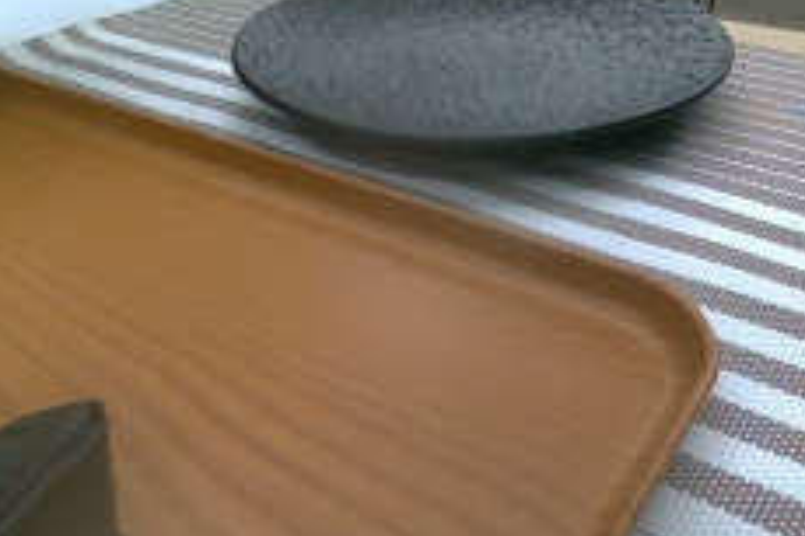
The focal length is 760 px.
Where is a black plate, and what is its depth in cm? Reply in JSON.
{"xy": [446, 54], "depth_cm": 34.2}
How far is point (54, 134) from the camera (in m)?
0.31
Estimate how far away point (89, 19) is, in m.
0.43
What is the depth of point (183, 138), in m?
0.28
